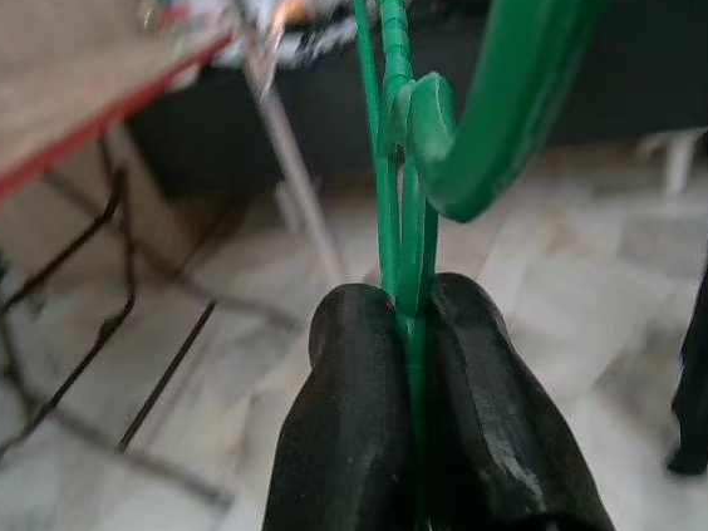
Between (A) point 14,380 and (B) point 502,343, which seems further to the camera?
(A) point 14,380

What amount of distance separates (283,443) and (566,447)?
0.117 feet

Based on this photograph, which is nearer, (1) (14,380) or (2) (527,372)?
(2) (527,372)

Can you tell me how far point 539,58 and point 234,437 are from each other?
1118 mm

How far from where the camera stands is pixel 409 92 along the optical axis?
0.09 m

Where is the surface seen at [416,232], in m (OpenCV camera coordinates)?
(0.010, -0.005, 0.083)

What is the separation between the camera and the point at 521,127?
6.6 centimetres

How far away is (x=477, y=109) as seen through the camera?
68 mm

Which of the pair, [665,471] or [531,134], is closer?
[531,134]

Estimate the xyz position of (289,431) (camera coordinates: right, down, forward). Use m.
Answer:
(-0.008, 0.022, 0.067)

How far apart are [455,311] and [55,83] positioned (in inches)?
40.37

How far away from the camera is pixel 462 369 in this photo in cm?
6.7

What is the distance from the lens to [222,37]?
2.901 feet

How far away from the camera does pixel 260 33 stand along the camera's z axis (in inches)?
26.44

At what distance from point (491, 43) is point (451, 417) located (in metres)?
0.05

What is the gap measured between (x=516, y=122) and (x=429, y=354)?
0.04 metres

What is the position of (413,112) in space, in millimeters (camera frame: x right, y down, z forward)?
(9, -24, 80)

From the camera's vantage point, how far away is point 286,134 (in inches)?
28.68

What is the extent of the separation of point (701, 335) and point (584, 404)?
12.05 inches

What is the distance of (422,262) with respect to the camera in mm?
84

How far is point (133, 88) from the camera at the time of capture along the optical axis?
72.7 centimetres
